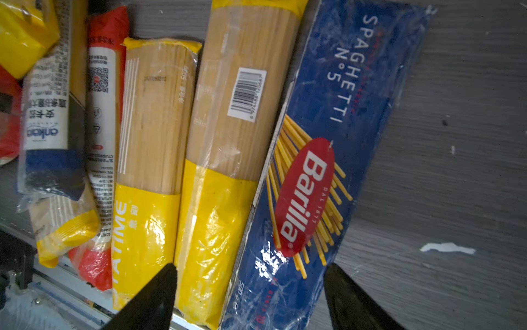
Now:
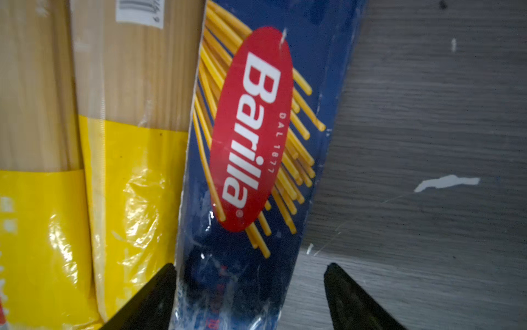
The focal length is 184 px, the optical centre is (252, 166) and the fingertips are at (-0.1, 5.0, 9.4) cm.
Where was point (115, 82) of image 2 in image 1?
[219, 148]
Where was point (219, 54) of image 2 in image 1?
[290, 147]
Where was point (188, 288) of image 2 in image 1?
[247, 289]
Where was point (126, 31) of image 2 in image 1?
[231, 121]
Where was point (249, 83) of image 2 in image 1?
[306, 167]
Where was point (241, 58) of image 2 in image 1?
[304, 153]
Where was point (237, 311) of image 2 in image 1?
[279, 312]
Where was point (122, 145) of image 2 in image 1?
[216, 186]
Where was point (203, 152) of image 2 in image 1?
[271, 202]
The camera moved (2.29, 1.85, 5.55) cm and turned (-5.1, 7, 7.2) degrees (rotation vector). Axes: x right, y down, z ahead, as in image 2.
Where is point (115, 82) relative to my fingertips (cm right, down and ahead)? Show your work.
Match in image 1: (219, 148)
Lens distortion: small
Without the rotation = (219, 148) rotated by (5.1, -7, -7.2) degrees = (191, 136)
Disparity in x = 191 - 115 = 76 px
Pixels from centre = 191 - 252 = -61 px
Depth = (focal length * move right - pixels from centre * move ahead) / disparity = (184 * 2.29 - (-61) * 5.55) / 76 = (421.36 - (-338.55)) / 76 = 759.91 / 76 = 10.0 cm
Right of the camera: about -7.4 cm
Down from the camera: about -4.3 cm
From the fingertips = (right, down, depth) - fingertips = (-7.4, -4.3, 10.0) - (-0.1, 5.0, 9.4) = (-7.3, -9.3, 0.6) cm
Would closing now pinch that exact spot? no
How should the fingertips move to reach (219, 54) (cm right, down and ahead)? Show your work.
Match in image 1: (290, 147)
Lens distortion: small, but non-square pixels can throw off triangulation
Depth: about 8.0 cm
Right of the camera: about -1.4 cm
Down from the camera: about -4.5 cm
From the fingertips = (right, down, depth) - fingertips = (-1.4, -4.5, 8.0) - (-0.1, 5.0, 9.4) = (-1.3, -9.5, -1.4) cm
Would closing now pinch that exact spot? no
